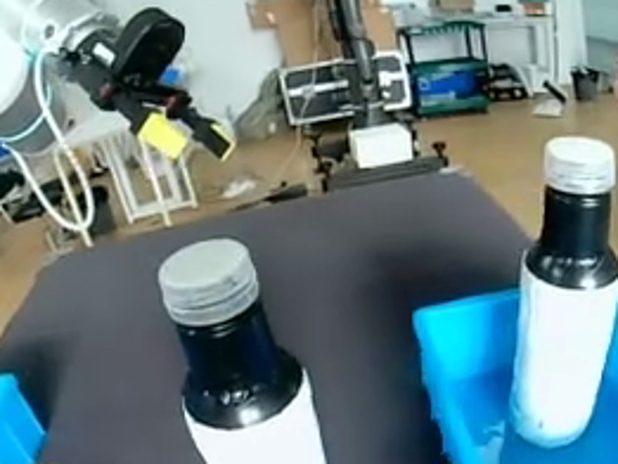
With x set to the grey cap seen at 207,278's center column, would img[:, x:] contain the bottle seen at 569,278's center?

yes

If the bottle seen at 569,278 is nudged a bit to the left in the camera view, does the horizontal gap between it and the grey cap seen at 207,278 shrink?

yes

